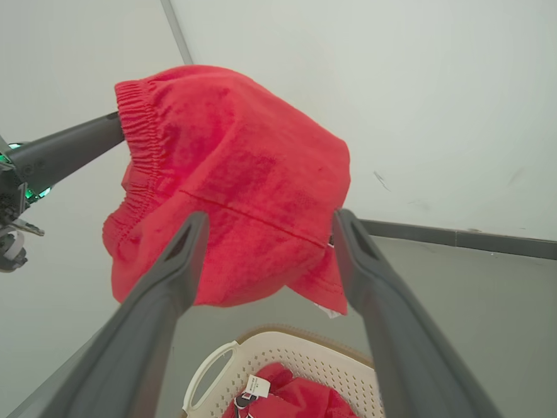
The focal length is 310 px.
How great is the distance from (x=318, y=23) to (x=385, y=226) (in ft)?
1.592

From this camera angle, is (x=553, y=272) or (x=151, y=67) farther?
(x=151, y=67)

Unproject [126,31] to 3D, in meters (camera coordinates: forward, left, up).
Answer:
(0.715, 0.346, 0.406)

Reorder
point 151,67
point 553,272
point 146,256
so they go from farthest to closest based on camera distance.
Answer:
point 151,67 > point 553,272 > point 146,256

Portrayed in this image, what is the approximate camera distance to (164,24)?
0.802m

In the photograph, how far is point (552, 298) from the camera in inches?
23.28

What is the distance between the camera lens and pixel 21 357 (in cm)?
58.3

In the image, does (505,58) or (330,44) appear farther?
(330,44)

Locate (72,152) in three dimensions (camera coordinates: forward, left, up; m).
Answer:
(0.150, 0.102, 0.029)

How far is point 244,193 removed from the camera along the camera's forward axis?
6.03 inches

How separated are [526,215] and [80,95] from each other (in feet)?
3.054

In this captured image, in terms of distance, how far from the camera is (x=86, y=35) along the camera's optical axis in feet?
2.101

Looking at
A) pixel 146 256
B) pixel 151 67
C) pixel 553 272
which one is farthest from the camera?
pixel 151 67

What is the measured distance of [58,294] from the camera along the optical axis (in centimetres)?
62.2

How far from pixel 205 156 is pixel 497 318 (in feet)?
2.154

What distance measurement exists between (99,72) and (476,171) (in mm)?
801

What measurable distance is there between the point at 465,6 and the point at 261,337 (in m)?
0.610

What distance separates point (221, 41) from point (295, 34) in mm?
203

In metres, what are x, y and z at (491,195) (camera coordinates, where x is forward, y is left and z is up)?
(0.657, -0.424, 0.025)

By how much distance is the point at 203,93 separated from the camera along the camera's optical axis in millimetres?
157

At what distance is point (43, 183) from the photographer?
0.146m

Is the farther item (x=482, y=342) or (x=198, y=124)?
(x=482, y=342)

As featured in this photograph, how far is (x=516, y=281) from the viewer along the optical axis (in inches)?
25.24
